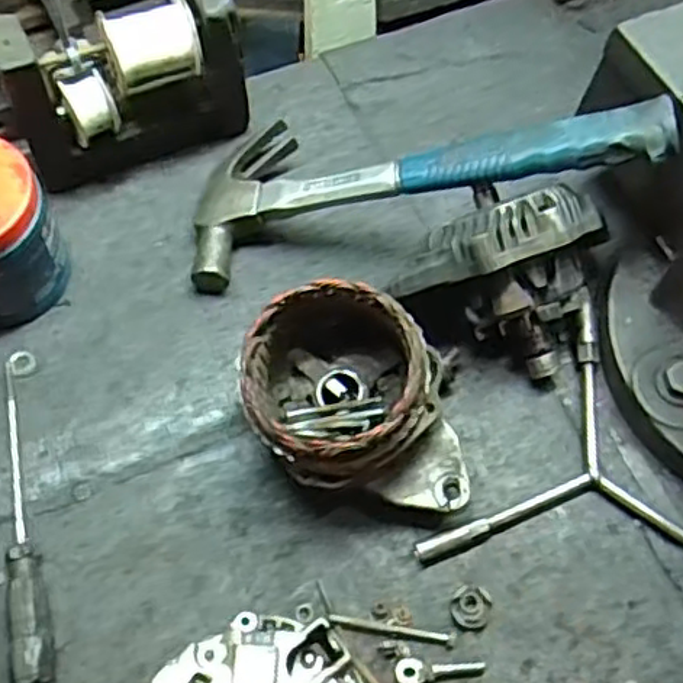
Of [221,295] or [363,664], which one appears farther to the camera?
[221,295]

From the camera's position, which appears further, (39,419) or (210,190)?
(210,190)

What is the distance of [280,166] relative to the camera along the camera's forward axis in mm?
669

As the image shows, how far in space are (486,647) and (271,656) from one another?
0.168 meters

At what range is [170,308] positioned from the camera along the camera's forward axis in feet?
2.025

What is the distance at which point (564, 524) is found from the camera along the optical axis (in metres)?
0.546

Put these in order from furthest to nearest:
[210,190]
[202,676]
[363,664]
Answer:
[210,190]
[363,664]
[202,676]

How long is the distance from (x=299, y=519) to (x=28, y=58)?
34.2 centimetres

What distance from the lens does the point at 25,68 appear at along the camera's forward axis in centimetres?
53.9

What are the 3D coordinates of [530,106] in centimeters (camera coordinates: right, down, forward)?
(16.5, -20.5, 73.3)

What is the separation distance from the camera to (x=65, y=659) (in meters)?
0.503

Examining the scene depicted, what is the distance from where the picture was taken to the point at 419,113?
0.735m

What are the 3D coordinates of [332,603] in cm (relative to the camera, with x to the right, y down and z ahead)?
(-0.6, 16.6, 52.4)

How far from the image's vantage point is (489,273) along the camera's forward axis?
527mm

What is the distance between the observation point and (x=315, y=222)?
0.658m

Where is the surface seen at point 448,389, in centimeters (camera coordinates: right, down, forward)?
(7.6, 3.4, 59.5)

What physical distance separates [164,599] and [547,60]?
1.838 feet

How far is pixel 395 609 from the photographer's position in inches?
20.42

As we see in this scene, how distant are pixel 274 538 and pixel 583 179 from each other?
0.380m

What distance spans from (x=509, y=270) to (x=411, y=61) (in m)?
0.305

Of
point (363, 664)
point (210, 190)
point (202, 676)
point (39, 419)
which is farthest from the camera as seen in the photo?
point (210, 190)

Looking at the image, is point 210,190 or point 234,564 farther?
point 210,190
